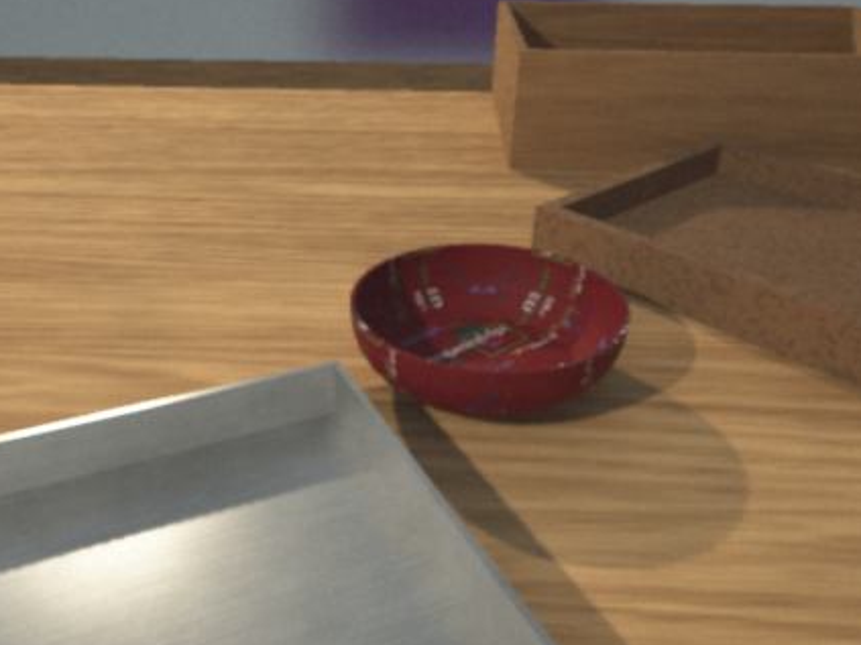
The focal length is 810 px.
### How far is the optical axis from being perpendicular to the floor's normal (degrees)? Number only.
29

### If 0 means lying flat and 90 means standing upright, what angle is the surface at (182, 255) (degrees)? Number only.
0

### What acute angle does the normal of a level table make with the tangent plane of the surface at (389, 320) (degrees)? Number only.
41

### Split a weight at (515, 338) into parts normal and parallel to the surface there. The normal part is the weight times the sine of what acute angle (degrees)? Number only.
90

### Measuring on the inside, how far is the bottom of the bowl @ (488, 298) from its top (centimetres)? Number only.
2.4

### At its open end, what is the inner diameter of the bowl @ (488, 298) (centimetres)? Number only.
8.9

